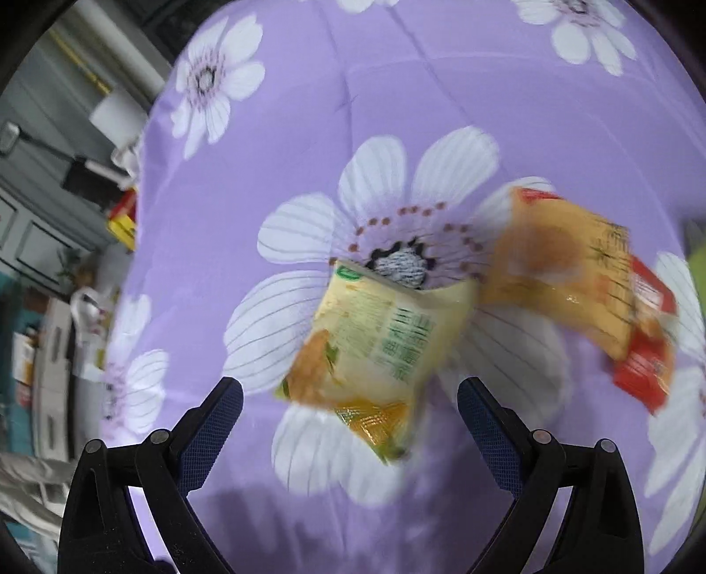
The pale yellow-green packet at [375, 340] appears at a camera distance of 12.6 cm.
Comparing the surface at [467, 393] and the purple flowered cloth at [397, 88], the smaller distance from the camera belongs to the surface at [467, 393].
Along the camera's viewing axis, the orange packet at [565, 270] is 9.7 cm out.
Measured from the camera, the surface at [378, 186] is 18.3 cm away.
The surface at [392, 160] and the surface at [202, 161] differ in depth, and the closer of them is the surface at [392, 160].
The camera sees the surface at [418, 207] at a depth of 16.7 cm.
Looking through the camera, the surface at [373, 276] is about 14.7 cm away.
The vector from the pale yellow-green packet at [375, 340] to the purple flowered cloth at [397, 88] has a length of 25.8 cm.
